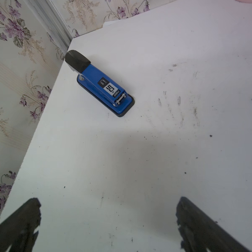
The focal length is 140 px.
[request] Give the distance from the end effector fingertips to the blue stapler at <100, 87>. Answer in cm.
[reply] 15.4 cm
